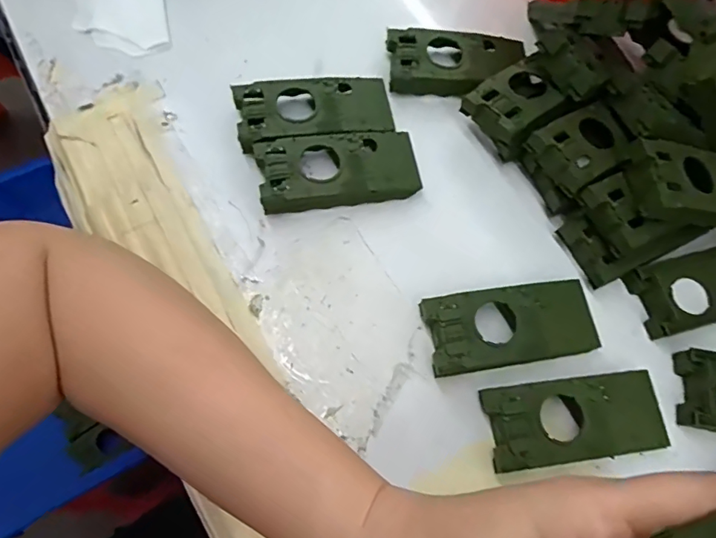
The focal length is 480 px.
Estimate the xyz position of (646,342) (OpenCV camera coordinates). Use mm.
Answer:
(184, 47, 298)

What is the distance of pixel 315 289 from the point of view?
299 millimetres

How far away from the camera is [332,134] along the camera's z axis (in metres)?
0.322

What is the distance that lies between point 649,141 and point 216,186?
268mm

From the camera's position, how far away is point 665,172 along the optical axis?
275 millimetres

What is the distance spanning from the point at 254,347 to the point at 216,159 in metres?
0.132

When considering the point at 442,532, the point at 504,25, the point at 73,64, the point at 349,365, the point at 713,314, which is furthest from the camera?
the point at 504,25

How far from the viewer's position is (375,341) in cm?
28.9

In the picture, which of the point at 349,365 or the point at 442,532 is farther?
the point at 349,365

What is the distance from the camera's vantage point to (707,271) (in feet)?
1.044

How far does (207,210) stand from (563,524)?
26.4 cm

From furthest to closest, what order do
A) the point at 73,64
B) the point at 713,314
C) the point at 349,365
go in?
the point at 73,64 > the point at 713,314 > the point at 349,365

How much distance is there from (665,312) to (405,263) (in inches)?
6.44

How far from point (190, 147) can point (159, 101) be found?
0.145 ft

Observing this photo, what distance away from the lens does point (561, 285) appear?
297 millimetres

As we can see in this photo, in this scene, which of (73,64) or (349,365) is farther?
(73,64)

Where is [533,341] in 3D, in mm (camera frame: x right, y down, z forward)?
(103, 43, 276)

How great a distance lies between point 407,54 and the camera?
35.0 cm

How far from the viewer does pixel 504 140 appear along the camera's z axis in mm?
311

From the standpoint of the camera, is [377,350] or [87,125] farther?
[87,125]

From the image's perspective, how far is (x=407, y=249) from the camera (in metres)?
0.312

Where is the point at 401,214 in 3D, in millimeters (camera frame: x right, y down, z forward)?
(29, -36, 320)

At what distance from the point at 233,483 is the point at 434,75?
11.58 inches
